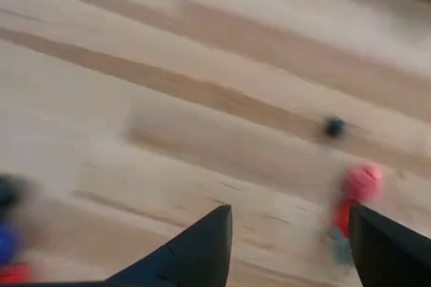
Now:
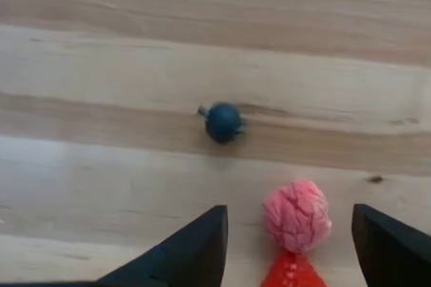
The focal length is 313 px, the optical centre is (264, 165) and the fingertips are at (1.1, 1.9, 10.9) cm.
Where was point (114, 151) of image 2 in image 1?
[270, 130]
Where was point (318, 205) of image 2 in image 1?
[377, 180]
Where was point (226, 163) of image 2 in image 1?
[328, 149]
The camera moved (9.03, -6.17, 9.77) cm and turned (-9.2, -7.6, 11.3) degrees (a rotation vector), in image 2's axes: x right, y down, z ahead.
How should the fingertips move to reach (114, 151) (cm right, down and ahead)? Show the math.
Match in image 1: (270, 130)
Lens distortion: small
Corrected for the turn = (270, 130) rotated by (9.2, 7.6, -11.3) degrees = (300, 73)
Disparity in x = 300 - 114 = 186 px
Pixels from centre = 300 - 264 = 36 px
Depth = (focal length × move right - pixels from centre × move ahead) / disparity = (313 × 9.03 - 36 × 9.77) / 186 = (2826.39 - 351.72) / 186 = 2474.67 / 186 = 13.3 cm
Right of the camera = (x - centre x) × depth / focal length = (114 - 264) × 13.3 / 313 = -6.4 cm
Down from the camera = (y - centre y) × depth / focal length = (151 - 165) × 13.3 / 313 = -0.6 cm
Offset = (right, down, depth) - fingertips = (-6.4, -0.6, 13.3) - (1.1, 1.9, 10.9) = (-7.5, -2.5, 2.4) cm
Would the fingertips close on that exact spot? no
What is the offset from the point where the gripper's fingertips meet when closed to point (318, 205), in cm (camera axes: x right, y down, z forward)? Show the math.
Match in image 1: (377, 180)
Lens distortion: small
Corrected for the turn = (377, 180) rotated by (9.2, 7.6, -11.3) degrees = (424, 101)
Disparity in x = 424 - 318 = 106 px
Pixels from centre = 424 - 264 = 160 px
Depth = (focal length × move right - pixels from centre × move ahead) / disparity = (313 × 9.03 - 160 × 9.77) / 106 = (2826.39 - 1563.2) / 106 = 1263.19 / 106 = 11.9 cm
Right of the camera = (x - centre x) × depth / focal length = (318 - 264) × 11.9 / 313 = 2.1 cm
Down from the camera = (y - centre y) × depth / focal length = (205 - 165) × 11.9 / 313 = 1.5 cm
Offset = (right, down, depth) - fingertips = (2.1, 1.5, 11.9) - (1.1, 1.9, 10.9) = (1.0, -0.4, 1.0) cm
Would the fingertips close on that exact spot? maybe
